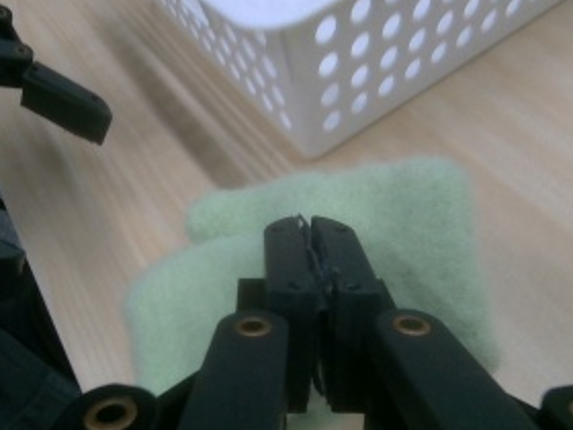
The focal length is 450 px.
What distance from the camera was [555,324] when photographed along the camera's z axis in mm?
161

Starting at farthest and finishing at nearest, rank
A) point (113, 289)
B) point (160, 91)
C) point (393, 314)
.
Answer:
point (160, 91)
point (113, 289)
point (393, 314)

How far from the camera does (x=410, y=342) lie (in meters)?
0.067

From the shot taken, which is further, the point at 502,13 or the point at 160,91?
the point at 160,91

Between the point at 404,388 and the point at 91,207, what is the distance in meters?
0.199

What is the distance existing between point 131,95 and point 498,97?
0.195m

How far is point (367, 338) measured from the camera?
75 millimetres

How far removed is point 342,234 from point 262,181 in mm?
117

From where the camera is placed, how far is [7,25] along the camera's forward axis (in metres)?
0.196

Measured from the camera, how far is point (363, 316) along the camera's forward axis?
0.078m

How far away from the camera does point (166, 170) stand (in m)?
0.225

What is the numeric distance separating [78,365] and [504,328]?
0.168 m

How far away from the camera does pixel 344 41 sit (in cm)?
16.2

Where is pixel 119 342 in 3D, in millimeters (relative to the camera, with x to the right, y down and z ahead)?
(-71, 54, 183)

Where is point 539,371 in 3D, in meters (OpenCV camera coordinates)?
(0.086, 0.054, 0.154)

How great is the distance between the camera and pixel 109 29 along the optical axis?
0.960 feet

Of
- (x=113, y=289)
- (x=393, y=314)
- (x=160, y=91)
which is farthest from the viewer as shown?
(x=160, y=91)

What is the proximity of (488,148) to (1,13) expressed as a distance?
228 mm

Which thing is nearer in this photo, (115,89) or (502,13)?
(502,13)

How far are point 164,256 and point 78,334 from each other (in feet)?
0.163

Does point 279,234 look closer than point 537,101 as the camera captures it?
Yes

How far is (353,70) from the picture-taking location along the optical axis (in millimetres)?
177

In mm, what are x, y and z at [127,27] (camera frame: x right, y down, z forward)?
(-105, -124, 290)
